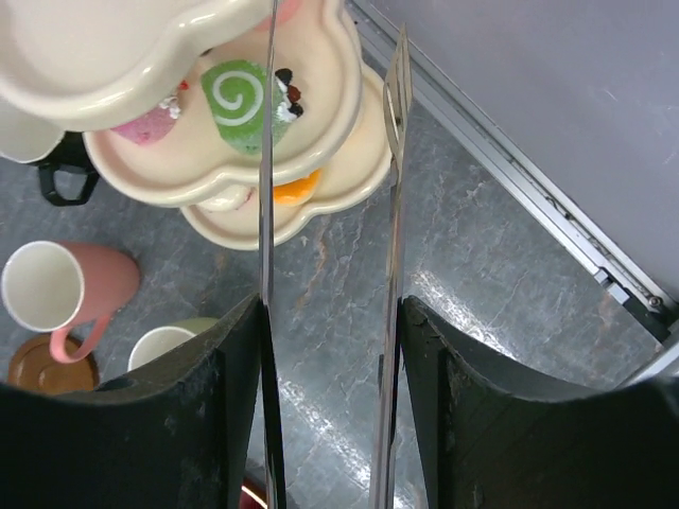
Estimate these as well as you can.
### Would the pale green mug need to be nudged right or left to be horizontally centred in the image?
right

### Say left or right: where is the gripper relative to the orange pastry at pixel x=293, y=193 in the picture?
right

